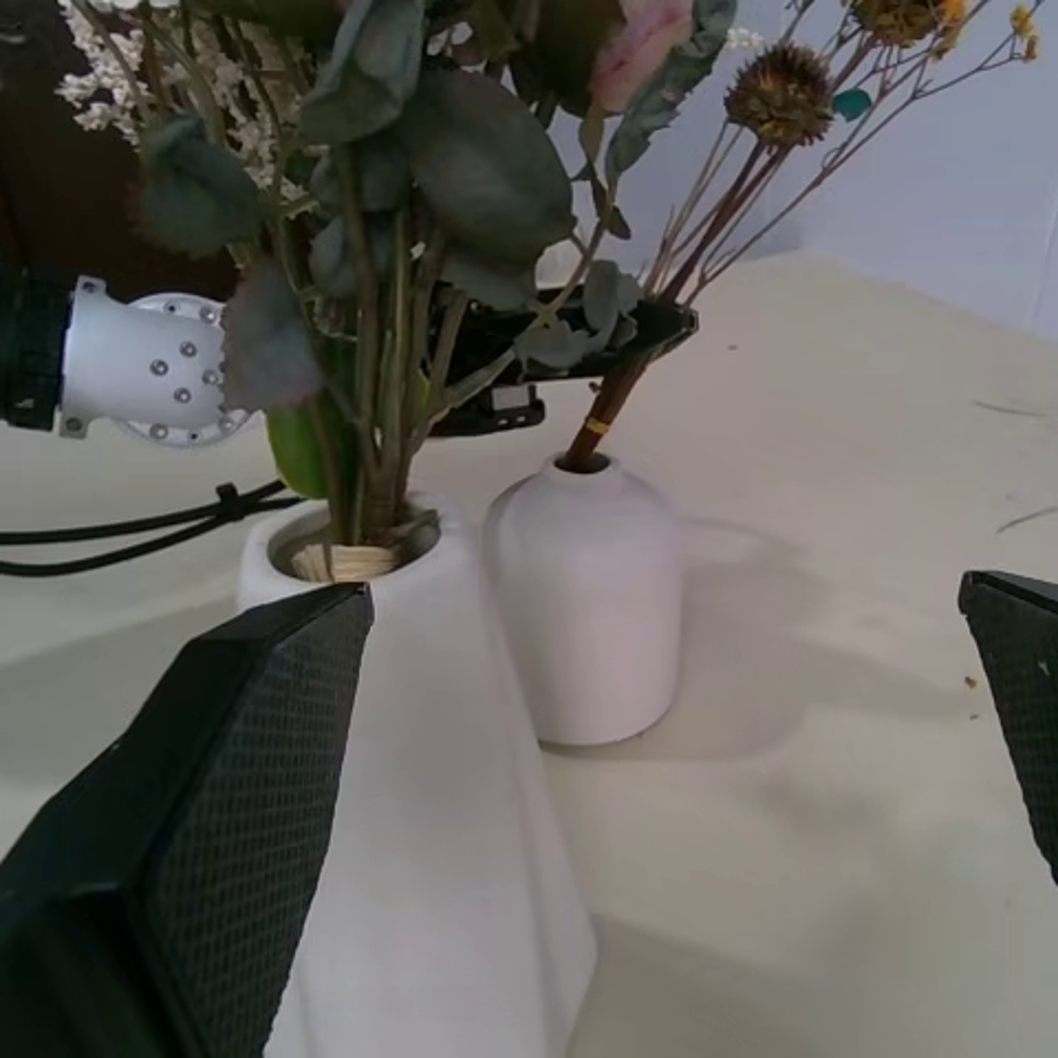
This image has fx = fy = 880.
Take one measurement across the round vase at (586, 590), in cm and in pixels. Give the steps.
Actual span: about 9.4 cm
Edge pixels: (579, 475), (597, 743)
Span in the image = sqrt((597 - 579)^2 + (743 - 475)^2) = 269 px
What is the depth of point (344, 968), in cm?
16.9
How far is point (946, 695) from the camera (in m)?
0.337
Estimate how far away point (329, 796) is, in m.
0.086
